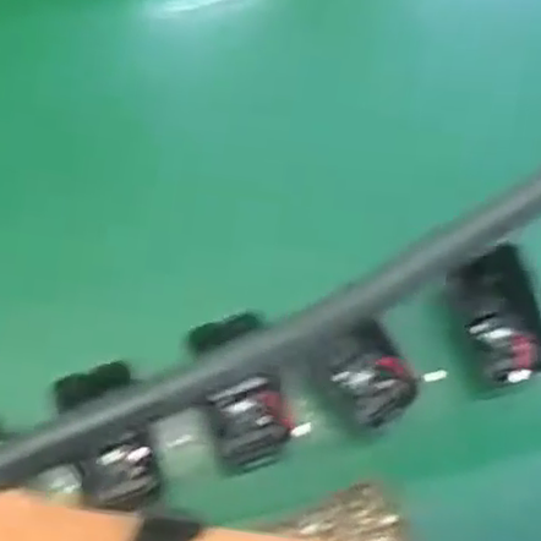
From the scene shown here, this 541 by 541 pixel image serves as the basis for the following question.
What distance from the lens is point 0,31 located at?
2.095ft

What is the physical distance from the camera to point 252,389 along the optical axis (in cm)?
43.1

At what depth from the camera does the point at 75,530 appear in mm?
286

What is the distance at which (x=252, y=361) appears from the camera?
131 mm
